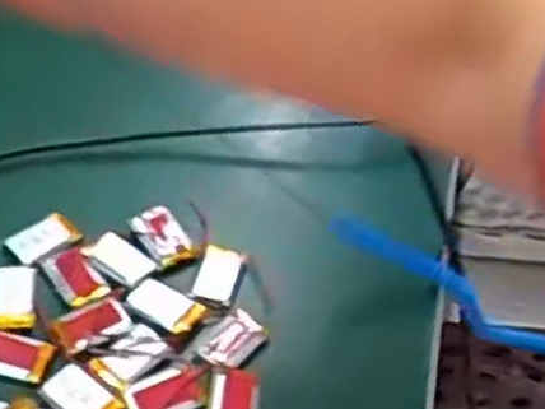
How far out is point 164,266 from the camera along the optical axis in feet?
1.512

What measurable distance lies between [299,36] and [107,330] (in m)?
0.162

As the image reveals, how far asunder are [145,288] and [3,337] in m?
0.065

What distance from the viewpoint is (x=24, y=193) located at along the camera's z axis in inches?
19.77

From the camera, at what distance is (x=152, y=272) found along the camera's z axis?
45.4cm

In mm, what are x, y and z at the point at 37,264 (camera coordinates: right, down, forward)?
(-105, 27, 450)

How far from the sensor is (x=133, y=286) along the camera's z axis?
0.443 metres

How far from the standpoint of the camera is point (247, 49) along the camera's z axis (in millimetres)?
342

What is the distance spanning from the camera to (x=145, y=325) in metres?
0.431

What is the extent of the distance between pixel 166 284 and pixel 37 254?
60mm

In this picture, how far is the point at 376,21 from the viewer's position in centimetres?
32.6

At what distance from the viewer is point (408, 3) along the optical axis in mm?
322

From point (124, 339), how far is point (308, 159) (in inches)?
6.18

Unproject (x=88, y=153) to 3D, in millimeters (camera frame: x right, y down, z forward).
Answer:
(-91, -25, 506)

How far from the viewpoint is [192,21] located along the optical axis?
1.125 feet

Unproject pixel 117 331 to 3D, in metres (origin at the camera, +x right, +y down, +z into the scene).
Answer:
(-0.066, 0.054, 0.426)

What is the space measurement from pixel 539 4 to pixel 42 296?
0.238m
